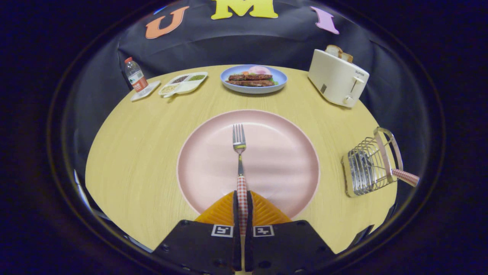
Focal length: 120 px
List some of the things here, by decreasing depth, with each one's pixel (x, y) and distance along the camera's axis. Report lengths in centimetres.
1. blue oval plate: [278, 76]; 35.0 cm
2. white divided dish: [186, 86]; 30.6 cm
3. grilled meat: [248, 83]; 28.1 cm
4. pink plate: [281, 164]; 17.2 cm

